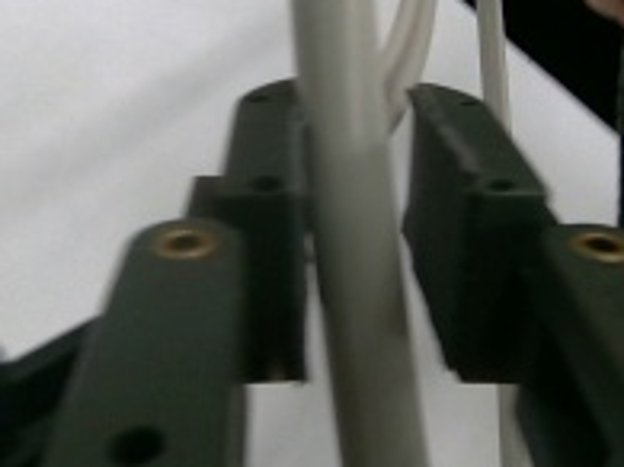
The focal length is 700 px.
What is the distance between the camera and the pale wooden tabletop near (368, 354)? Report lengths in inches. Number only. no pale wooden tabletop in this image
